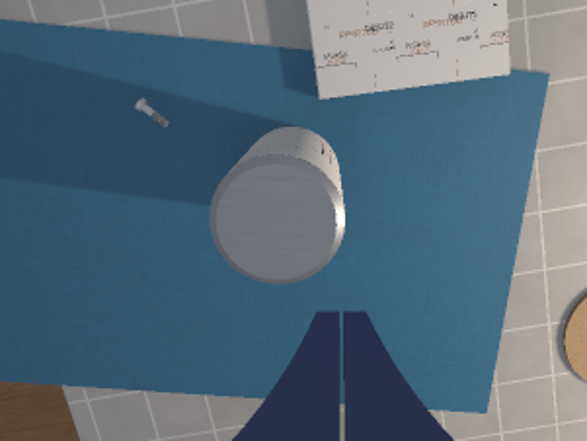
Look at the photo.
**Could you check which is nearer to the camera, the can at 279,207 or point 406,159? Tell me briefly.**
Closer: the can at 279,207

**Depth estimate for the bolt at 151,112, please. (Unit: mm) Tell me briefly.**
Close to 353 millimeters.

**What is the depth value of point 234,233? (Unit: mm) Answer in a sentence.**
Point 234,233 sits about 252 millimeters away.

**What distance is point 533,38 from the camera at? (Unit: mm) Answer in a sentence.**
The camera is 330 millimeters from point 533,38.

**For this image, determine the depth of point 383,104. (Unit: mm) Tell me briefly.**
347 millimeters, roughly.

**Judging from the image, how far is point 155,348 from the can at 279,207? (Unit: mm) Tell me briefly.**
About 219 millimeters, straight-line.

